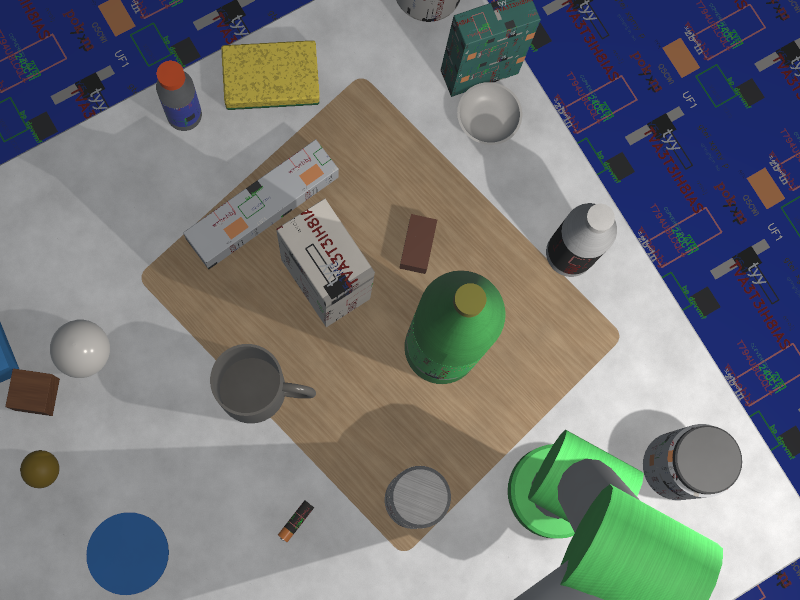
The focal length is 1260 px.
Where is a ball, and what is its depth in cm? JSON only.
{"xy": [39, 469], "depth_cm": 139.5}
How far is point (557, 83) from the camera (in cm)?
250.8
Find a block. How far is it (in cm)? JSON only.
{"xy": [32, 392], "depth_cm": 140.9}
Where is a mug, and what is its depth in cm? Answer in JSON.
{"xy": [252, 384], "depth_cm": 146.4}
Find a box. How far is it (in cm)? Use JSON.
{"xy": [488, 43], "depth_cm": 140.5}
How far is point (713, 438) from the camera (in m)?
1.350
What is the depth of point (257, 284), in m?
1.490
